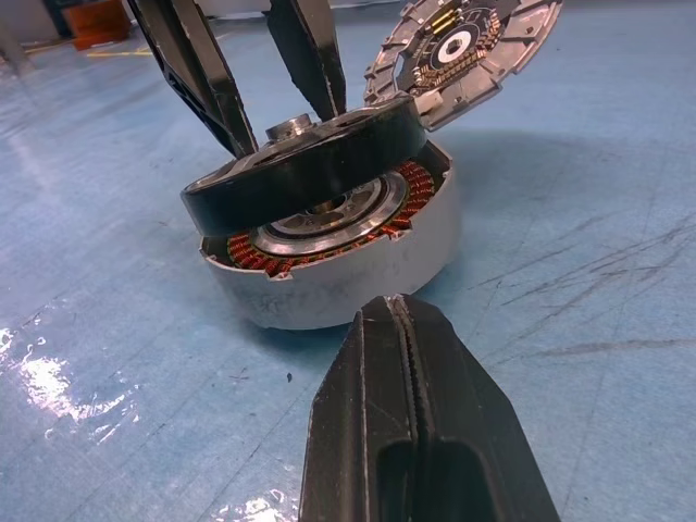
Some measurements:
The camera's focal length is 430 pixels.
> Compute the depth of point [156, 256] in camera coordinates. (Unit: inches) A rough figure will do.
approximately 8 inches
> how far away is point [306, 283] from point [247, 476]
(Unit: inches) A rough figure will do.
approximately 2 inches
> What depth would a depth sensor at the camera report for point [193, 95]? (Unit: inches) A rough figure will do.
approximately 5 inches
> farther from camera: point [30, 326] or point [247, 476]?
point [30, 326]
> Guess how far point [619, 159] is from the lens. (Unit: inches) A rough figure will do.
approximately 8 inches
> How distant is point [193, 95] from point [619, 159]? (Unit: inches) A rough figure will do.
approximately 7 inches
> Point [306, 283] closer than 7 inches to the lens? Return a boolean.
true
